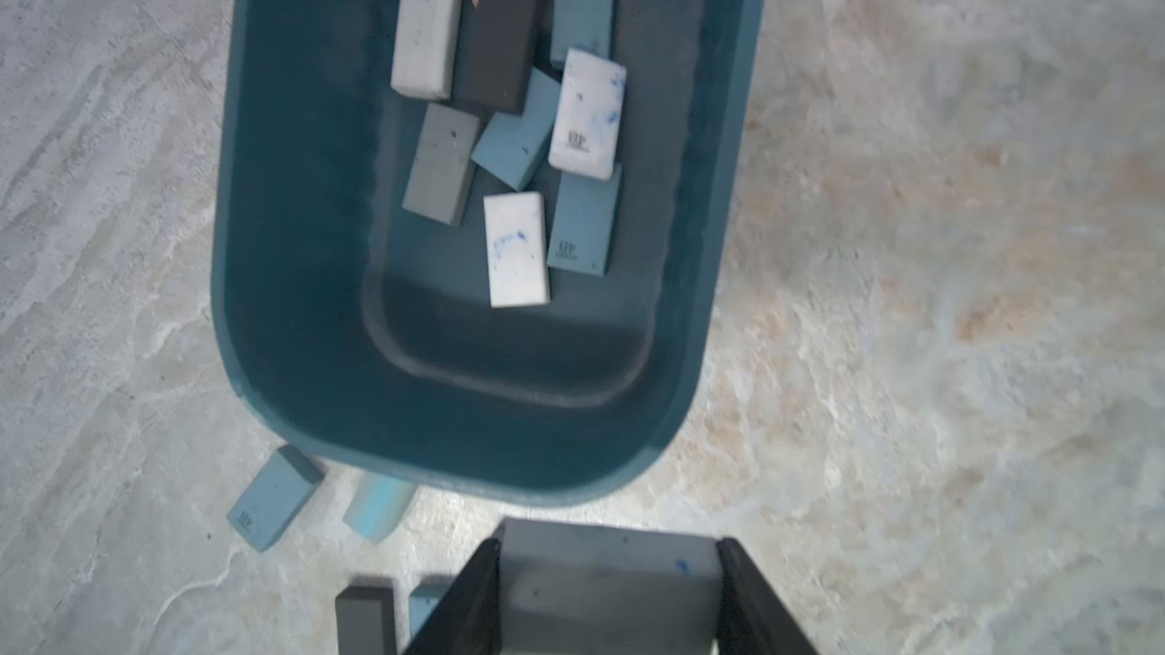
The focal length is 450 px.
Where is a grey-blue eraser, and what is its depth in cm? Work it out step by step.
Position in the image: (287, 478)
Endpoints: (252, 481), (296, 514)
Size in the image = sqrt((296 - 252)**2 + (514 - 481)**2) = 55 px
True size ~ 2.6 cm
Distance from the camera = focal length * true size / size in the image = 450 * 2.6 / 55 = 21.3 cm
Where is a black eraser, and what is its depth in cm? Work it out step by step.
Position in the image: (363, 606)
Endpoints: (338, 642), (395, 638)
Size in the image = sqrt((395 - 338)**2 + (642 - 638)**2) = 57 px
True size ~ 2.7 cm
Distance from the camera = focal length * true size / size in the image = 450 * 2.7 / 57 = 21.3 cm
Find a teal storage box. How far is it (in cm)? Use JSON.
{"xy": [528, 406], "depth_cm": 19.5}
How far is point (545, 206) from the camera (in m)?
0.196
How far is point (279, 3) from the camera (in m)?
0.153
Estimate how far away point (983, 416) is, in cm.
18.4
